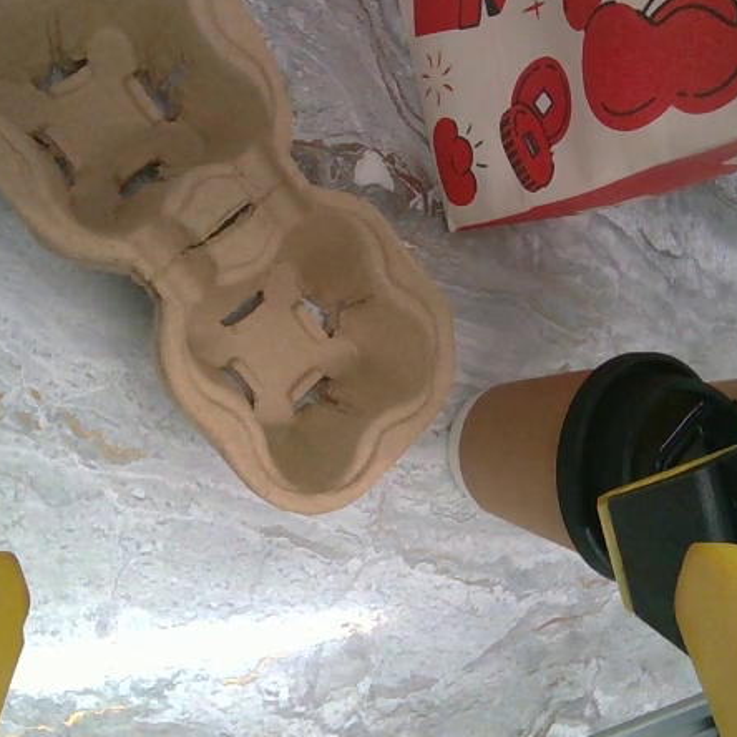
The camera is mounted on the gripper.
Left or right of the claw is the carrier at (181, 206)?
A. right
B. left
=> B. left
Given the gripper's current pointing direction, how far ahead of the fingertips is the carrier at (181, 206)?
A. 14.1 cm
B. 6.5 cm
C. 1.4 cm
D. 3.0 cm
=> A. 14.1 cm
